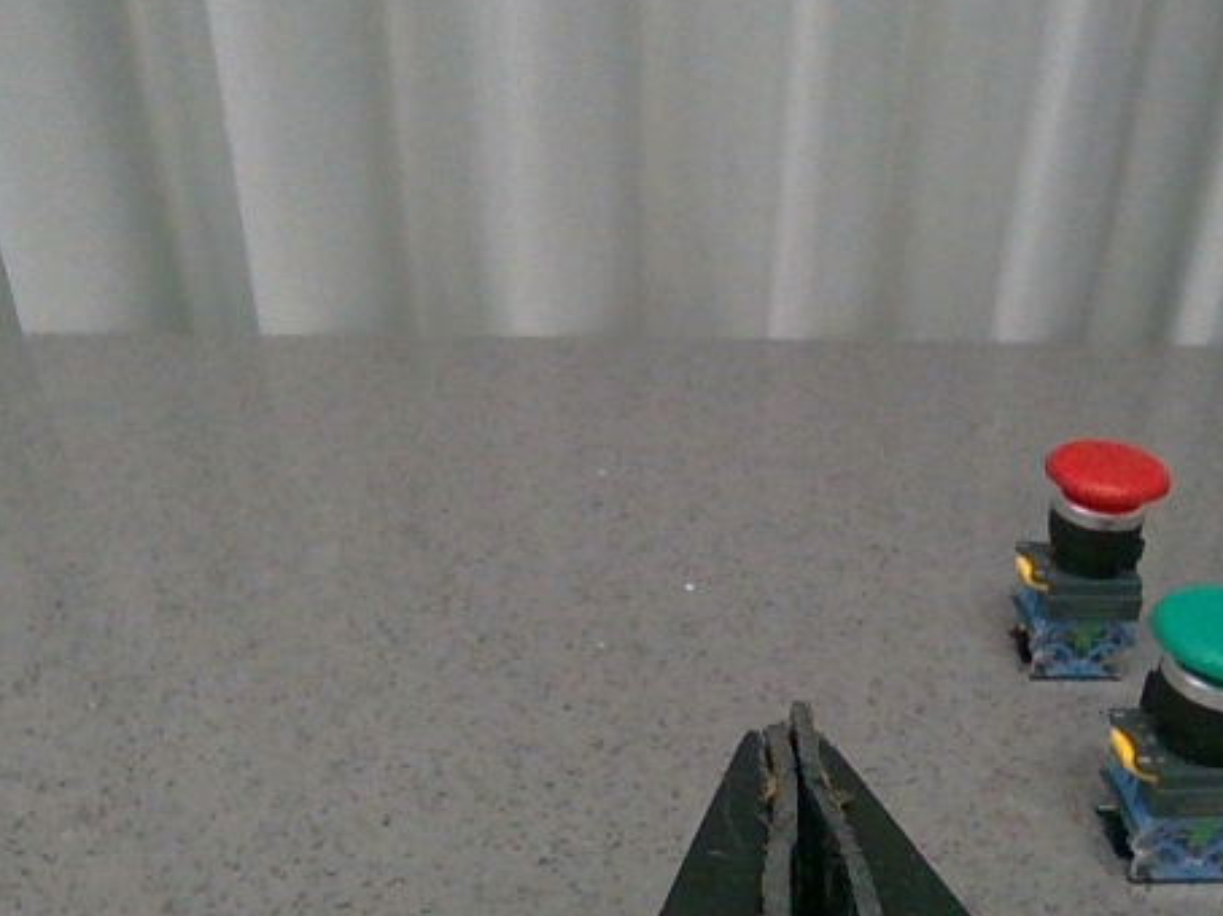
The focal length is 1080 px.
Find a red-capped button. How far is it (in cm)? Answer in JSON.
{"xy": [1103, 475], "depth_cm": 33.9}
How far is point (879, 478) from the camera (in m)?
0.50
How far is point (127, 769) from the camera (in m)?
0.33
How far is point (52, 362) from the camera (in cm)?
64.1
